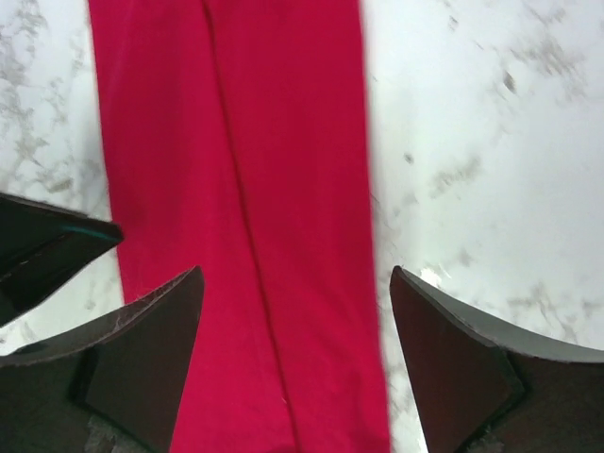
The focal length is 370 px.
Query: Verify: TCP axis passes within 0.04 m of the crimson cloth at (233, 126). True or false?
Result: false
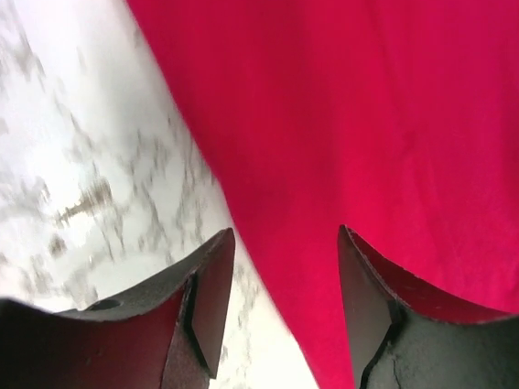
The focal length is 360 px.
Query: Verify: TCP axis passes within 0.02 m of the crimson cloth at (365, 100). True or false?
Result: false
